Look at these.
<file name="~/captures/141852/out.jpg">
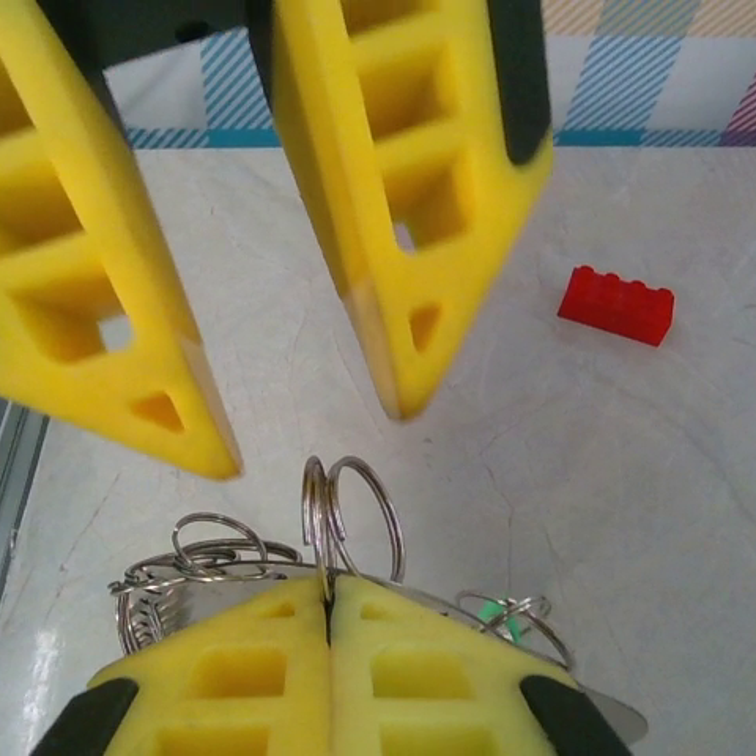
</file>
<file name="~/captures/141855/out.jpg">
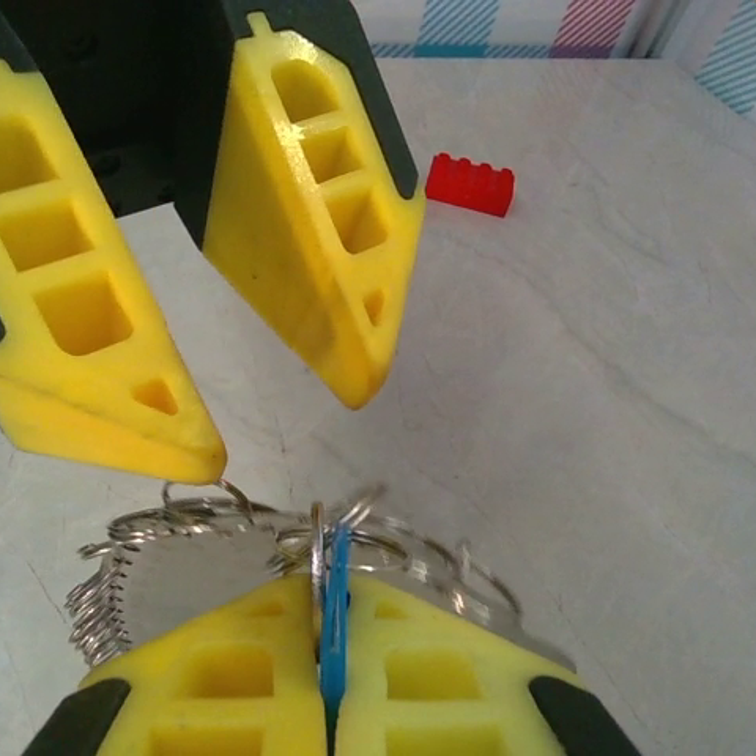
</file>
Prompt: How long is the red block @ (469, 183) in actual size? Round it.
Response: 0.06 metres

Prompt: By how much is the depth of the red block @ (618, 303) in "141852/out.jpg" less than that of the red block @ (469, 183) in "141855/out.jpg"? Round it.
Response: 0.07 metres

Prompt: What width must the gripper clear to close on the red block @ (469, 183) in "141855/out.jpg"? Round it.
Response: 0.04 metres

